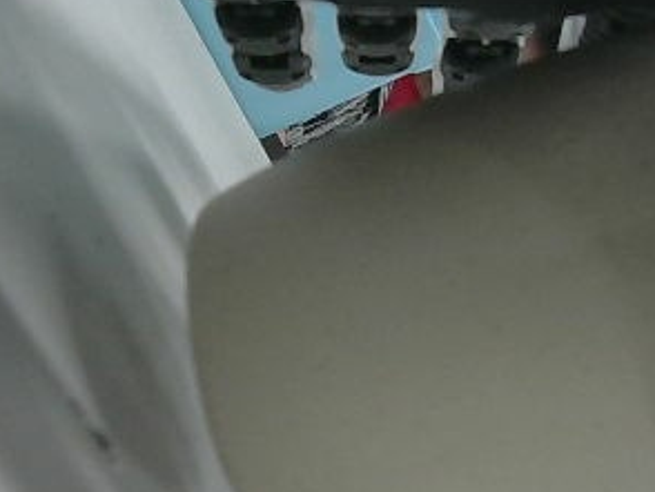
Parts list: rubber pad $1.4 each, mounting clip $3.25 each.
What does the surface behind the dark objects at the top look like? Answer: Flat and light blue
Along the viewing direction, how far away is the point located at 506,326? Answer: About 11cm
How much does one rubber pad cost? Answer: One rubber pad costs $1.4.
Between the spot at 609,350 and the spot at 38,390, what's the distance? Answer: About 7cm
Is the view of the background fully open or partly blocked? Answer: Partly blocked
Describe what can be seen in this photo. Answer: A large, smooth, greyish-beige shape with a rounded corner fills much of the view. A pale grey-white surface with soft shadows is on the left. At the top, several dark objects show against a light blue area, with a bit of red nearby.
